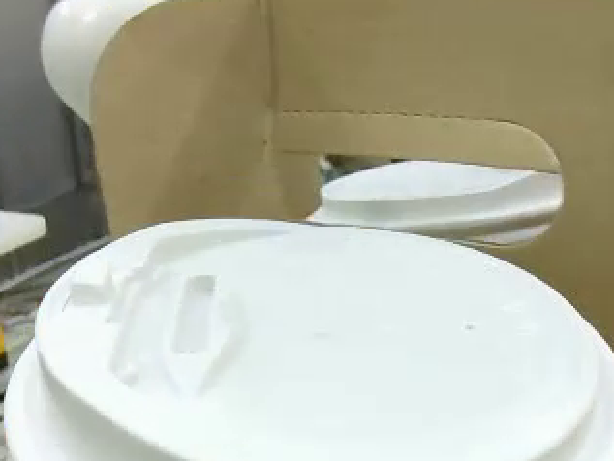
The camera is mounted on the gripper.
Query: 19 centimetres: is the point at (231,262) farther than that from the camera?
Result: No
